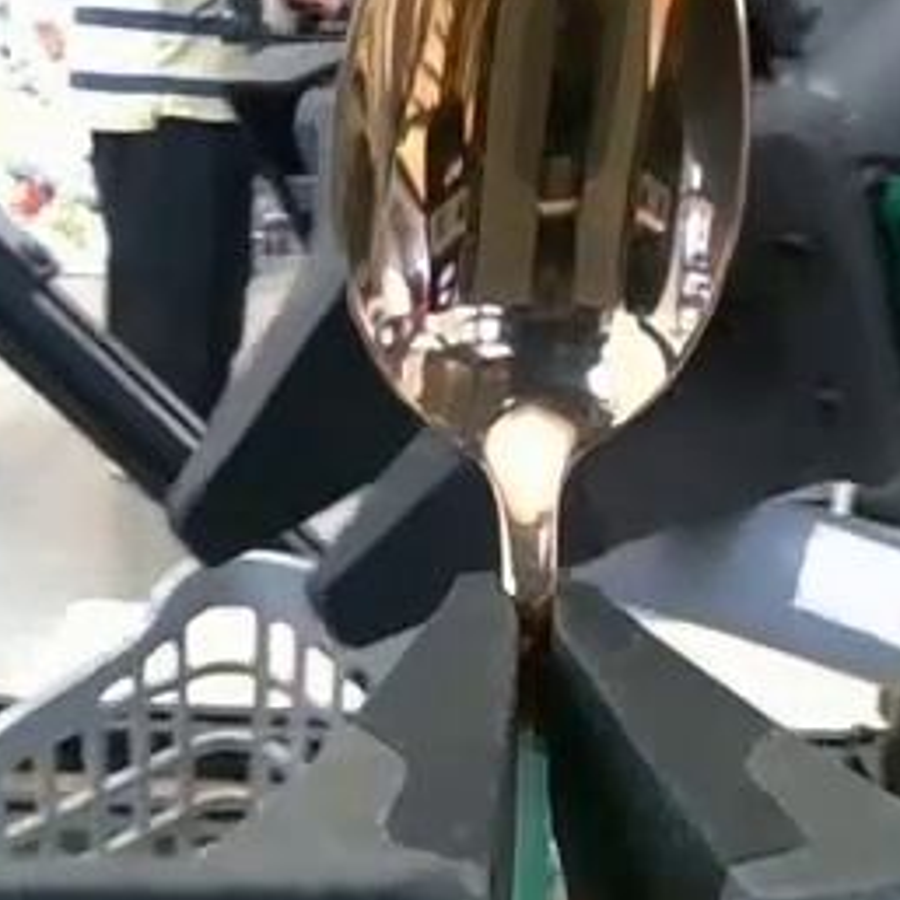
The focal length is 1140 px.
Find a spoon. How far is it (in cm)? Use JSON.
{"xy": [544, 78], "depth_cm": 10.3}
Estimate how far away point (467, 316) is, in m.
0.107
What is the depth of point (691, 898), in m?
0.063
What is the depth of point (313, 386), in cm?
16.1
